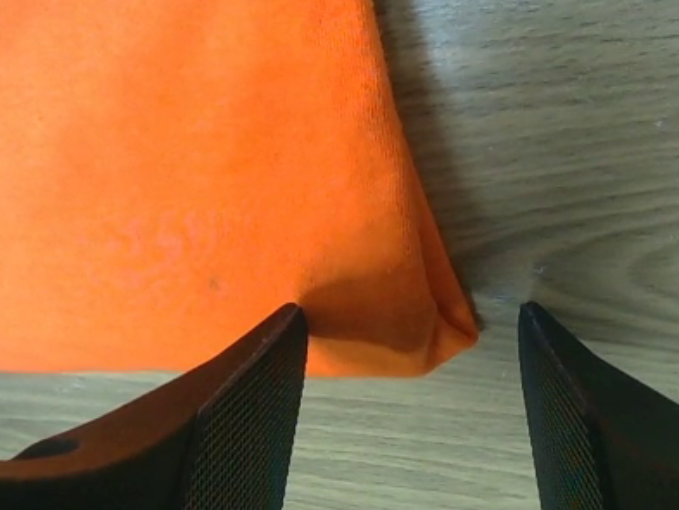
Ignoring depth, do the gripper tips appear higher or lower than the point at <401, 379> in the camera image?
Higher
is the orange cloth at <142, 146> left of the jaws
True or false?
True
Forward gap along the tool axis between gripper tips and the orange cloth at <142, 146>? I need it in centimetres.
Roughly 2.8 cm
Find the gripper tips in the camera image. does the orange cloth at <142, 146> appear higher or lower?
Higher
